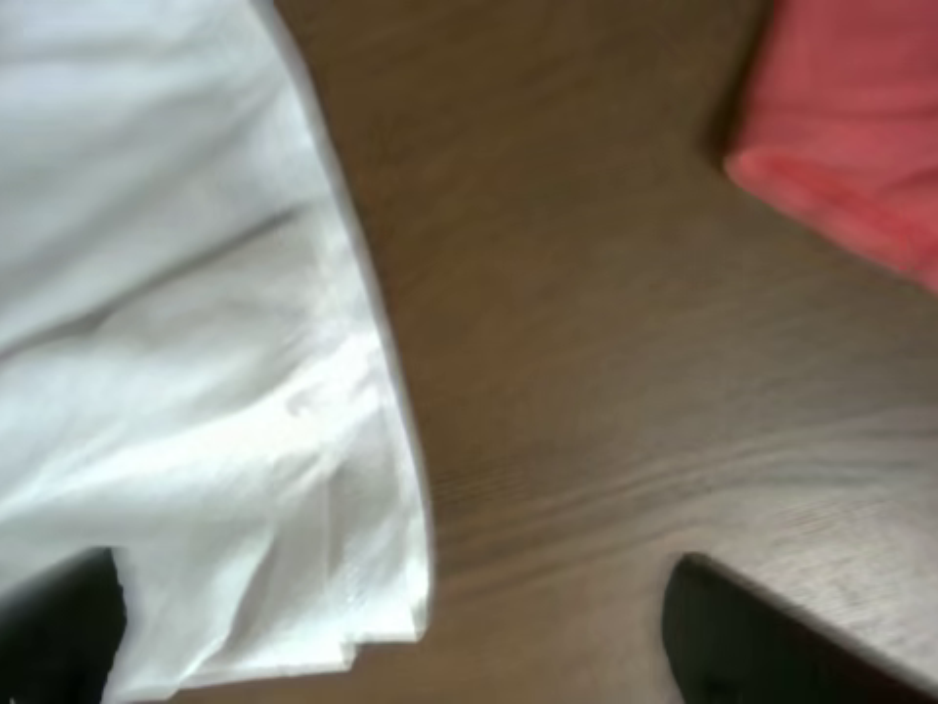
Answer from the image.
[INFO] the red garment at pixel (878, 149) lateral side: right
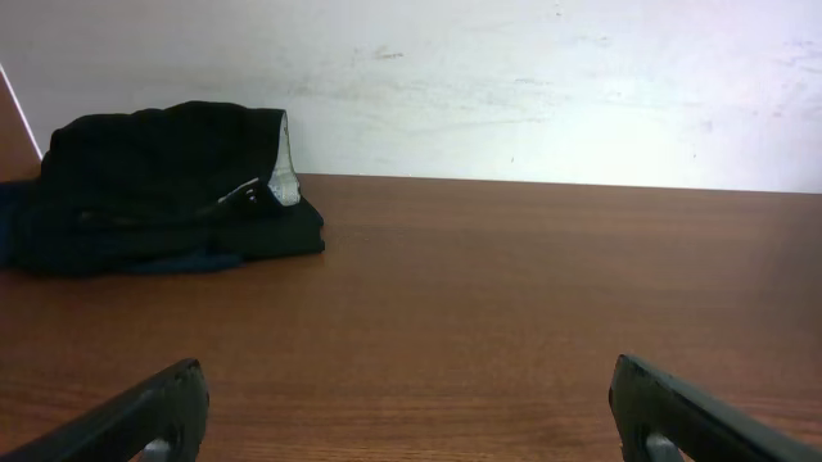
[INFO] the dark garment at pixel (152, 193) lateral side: left
